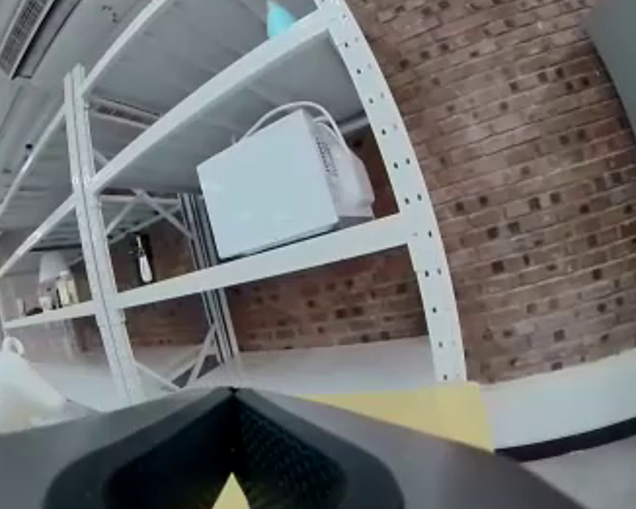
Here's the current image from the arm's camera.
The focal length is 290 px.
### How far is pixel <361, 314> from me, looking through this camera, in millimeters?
1194

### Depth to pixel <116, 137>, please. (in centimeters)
117

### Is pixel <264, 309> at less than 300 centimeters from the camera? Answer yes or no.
yes

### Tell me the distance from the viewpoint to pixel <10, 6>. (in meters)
0.76

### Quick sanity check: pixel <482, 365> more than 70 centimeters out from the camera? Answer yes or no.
yes

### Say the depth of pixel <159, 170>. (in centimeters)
89

